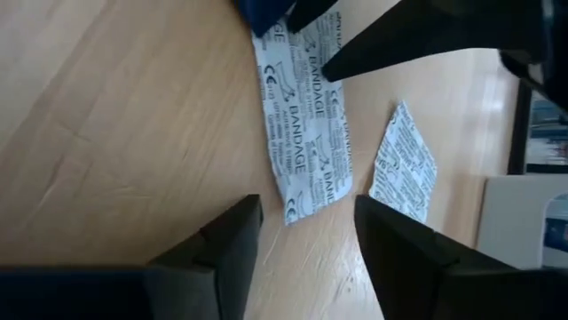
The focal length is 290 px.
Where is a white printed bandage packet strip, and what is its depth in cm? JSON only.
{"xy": [303, 99], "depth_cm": 11.8}
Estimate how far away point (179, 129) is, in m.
0.083
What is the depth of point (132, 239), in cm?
7.5
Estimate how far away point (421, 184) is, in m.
0.210
